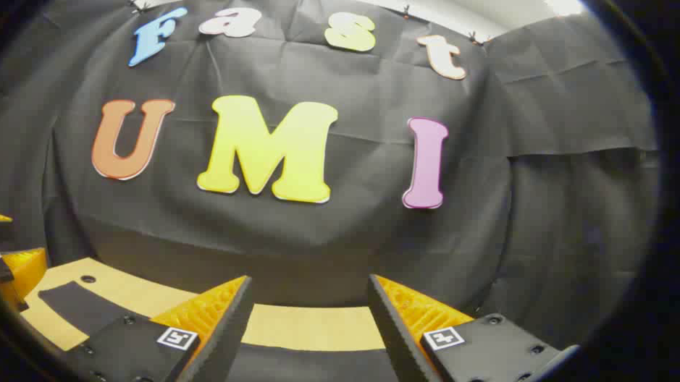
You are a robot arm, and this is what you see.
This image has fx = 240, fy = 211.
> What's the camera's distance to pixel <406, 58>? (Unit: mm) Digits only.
738
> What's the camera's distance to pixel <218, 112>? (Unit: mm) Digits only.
554
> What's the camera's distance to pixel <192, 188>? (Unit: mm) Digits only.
522
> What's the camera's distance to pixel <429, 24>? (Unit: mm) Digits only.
782
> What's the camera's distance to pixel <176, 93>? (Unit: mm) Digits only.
532
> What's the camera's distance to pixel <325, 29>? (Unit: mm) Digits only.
667
